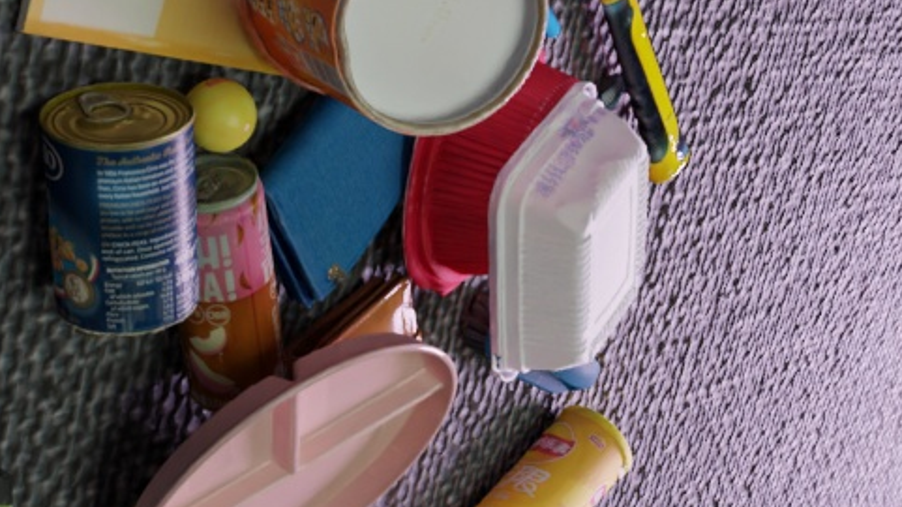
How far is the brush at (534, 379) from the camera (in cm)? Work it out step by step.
Edges: (464, 307), (591, 388)
Real size across the line of sight ≈ 11.0 cm
Apparent size = √((591 − 464)² + (388 − 307)²) = 151 px
Focal length ≈ 1720 px
Depth = focal length × real size / apparent size = 1720 × 11.0 / 151 = 125.3 cm
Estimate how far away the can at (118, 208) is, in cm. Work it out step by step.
Edges: (114, 82), (137, 334)
Real size across the line of sight ≈ 12.9 cm
Apparent size = √((137 − 114)² + (334 − 82)²) = 253 px
Depth = focal length × real size / apparent size = 1720 × 12.9 / 253 = 87.7 cm
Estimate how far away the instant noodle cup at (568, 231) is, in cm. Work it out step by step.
Edges: (574, 86), (568, 371)
Real size across the line of sight ≈ 18.2 cm
Apparent size = √((574 − 568)² + (371 − 86)²) = 285 px
Depth = focal length × real size / apparent size = 1720 × 18.2 / 285 = 109.8 cm
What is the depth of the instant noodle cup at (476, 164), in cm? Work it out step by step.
Edges: (537, 61), (424, 289)
Real size across the line of sight ≈ 16.8 cm
Apparent size = √((537 − 424)² + (289 − 61)²) = 254 px
Depth = focal length × real size / apparent size = 1720 × 16.8 / 254 = 113.8 cm
